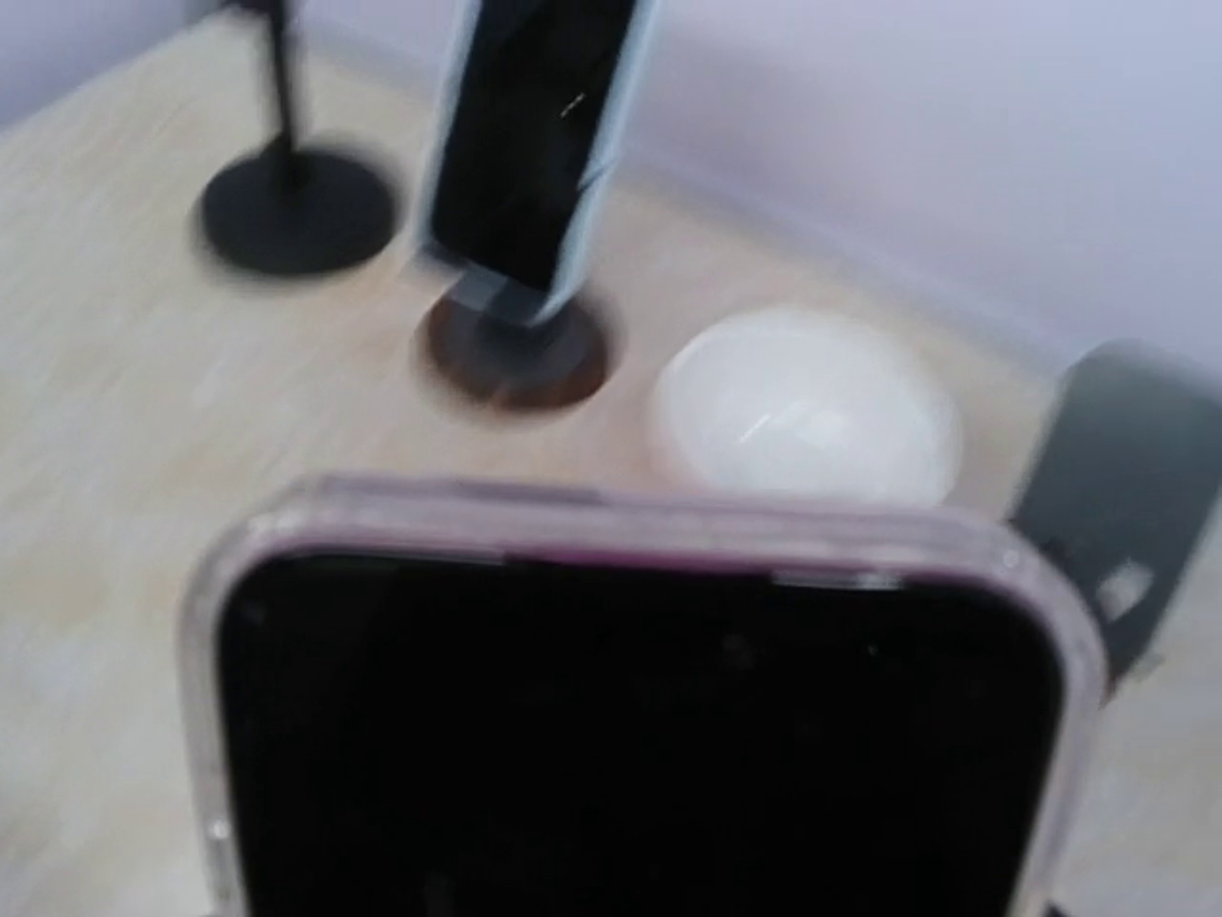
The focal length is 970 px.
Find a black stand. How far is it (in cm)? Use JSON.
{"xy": [516, 362], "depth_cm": 43.7}
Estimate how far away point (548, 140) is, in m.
0.360
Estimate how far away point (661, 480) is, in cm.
41.6
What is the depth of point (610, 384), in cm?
44.7
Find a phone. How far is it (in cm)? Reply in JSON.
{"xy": [545, 71], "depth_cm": 35.0}
